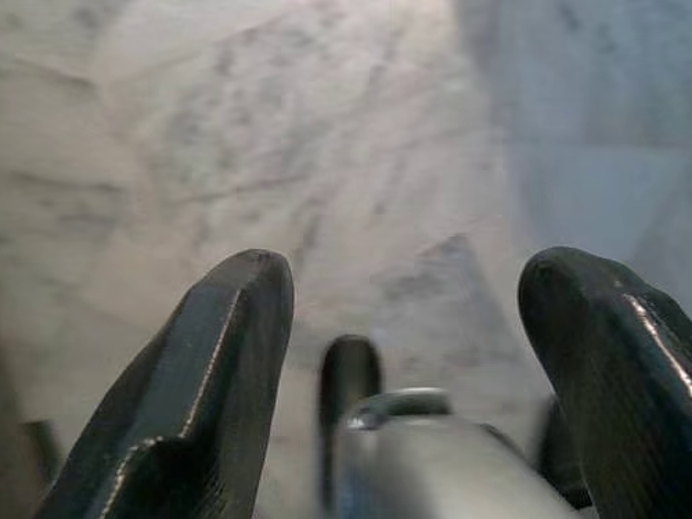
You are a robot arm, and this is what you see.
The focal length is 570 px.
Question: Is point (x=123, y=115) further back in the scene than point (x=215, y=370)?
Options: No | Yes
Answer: Yes

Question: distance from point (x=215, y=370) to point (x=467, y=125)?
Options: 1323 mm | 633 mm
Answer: 633 mm

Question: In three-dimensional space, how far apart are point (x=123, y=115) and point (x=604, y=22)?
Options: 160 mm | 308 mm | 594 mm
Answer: 594 mm

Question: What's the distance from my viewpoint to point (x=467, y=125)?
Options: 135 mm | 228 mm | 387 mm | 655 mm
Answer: 655 mm

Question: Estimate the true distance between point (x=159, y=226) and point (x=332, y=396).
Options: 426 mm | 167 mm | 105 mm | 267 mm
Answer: 267 mm

